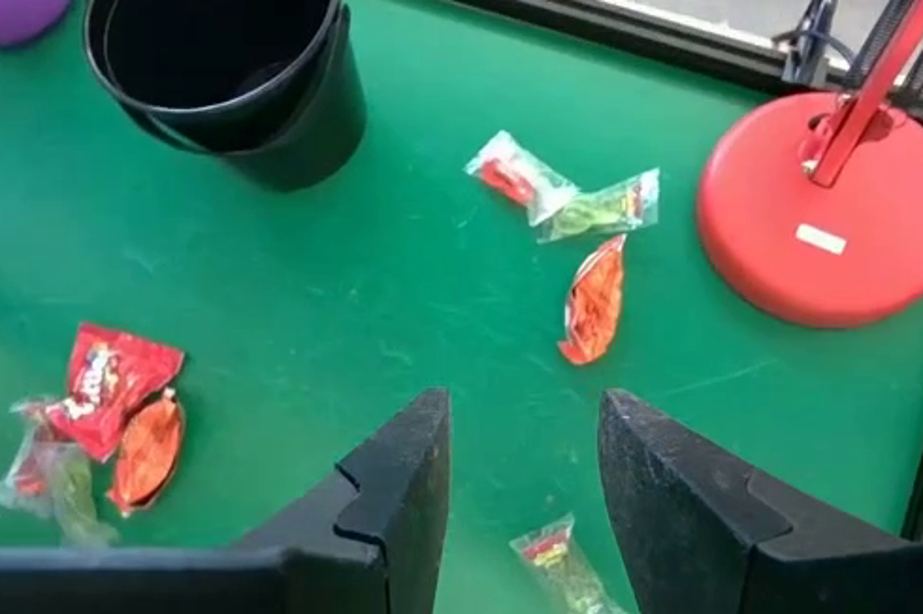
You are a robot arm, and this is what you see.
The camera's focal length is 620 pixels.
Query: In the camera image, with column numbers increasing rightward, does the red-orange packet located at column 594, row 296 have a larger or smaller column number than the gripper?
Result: Larger
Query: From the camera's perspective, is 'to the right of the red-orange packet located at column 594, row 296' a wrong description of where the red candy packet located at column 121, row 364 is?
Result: Yes
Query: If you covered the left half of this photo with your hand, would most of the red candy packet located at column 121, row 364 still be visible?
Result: No
